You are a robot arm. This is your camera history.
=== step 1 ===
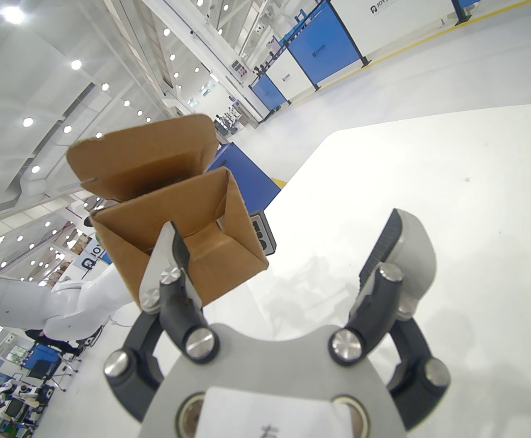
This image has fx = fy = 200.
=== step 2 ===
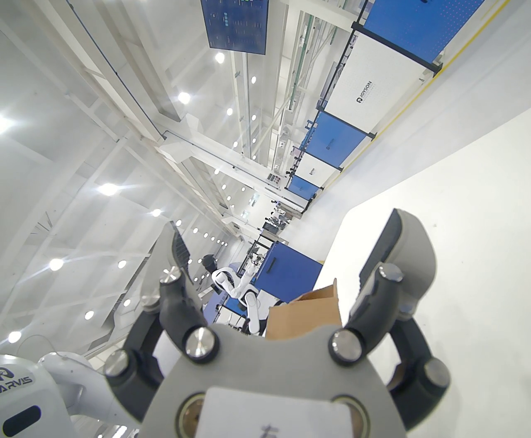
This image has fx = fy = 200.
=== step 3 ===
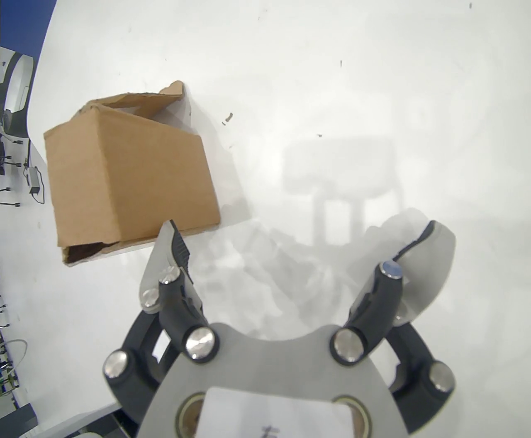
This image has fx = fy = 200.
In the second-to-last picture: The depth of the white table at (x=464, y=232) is 0.3 m.
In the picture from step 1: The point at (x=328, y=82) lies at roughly 4.3 m from the camera.
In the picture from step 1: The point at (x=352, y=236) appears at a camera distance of 0.4 m.
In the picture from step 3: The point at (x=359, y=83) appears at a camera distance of 0.1 m.
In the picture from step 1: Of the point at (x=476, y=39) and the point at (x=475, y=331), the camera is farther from the point at (x=476, y=39).
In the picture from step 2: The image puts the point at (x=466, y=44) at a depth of 2.0 m.
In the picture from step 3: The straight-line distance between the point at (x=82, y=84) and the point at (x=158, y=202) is 0.3 m.
